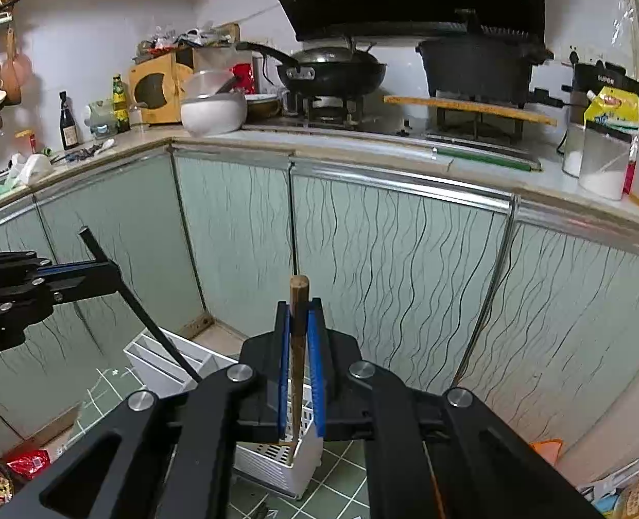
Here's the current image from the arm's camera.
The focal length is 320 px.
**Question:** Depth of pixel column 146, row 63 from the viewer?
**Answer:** 958 mm

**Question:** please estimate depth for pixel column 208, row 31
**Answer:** 905 mm

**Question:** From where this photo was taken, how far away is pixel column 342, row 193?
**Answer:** 606 mm

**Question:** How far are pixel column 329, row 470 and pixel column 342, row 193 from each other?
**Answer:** 485 mm

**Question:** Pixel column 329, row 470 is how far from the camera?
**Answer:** 373 mm

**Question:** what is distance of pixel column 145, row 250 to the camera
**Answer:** 876 mm

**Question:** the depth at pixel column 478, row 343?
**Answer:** 570 mm

